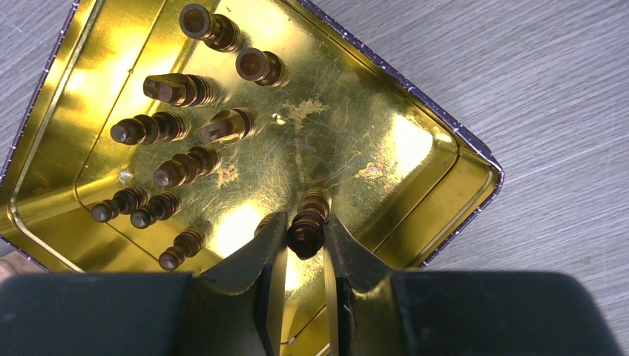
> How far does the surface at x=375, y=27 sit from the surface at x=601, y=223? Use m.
0.158 m.
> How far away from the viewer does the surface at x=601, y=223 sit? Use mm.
169 mm.
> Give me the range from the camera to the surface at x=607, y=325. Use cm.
3.0 cm.
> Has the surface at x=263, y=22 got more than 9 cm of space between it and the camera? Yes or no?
Yes.
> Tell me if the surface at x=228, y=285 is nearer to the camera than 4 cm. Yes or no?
No.
